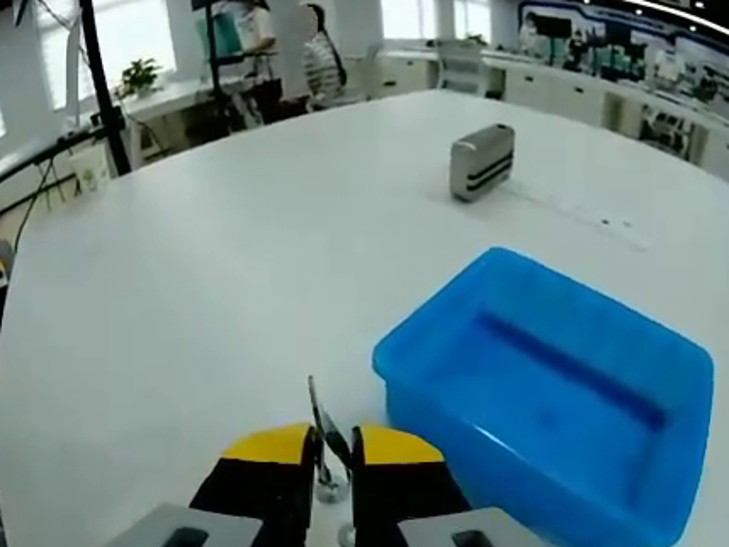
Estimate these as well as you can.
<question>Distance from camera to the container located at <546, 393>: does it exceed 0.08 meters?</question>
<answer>Yep</answer>
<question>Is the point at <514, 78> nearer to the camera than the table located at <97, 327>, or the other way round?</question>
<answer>Pretty sure it's the table located at <97, 327>.</answer>
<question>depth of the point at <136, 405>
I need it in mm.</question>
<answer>That's 183 millimeters.</answer>
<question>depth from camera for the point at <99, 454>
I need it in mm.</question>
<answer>Maybe 150 millimeters.</answer>
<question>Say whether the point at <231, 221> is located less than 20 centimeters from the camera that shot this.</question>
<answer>Nope</answer>
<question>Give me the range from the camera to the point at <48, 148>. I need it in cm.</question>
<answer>Around 43.8 centimeters.</answer>
